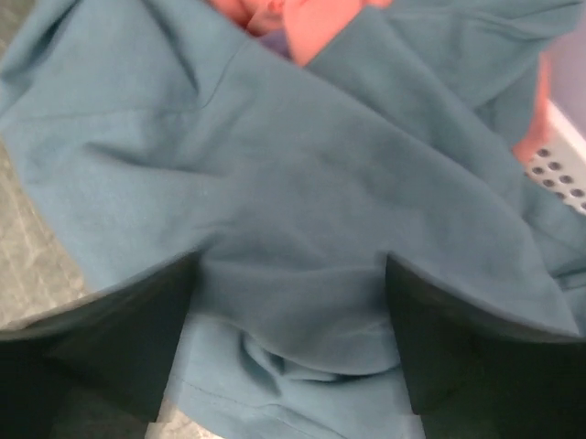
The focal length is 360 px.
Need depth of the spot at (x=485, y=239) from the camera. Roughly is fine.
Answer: ~20 centimeters.
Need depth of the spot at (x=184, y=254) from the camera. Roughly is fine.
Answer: ~14 centimeters.
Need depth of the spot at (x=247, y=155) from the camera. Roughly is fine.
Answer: ~18 centimeters.
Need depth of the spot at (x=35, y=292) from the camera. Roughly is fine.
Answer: ~27 centimeters.
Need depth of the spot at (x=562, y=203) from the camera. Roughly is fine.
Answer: ~25 centimeters.
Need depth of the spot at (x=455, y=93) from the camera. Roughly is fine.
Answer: ~20 centimeters.
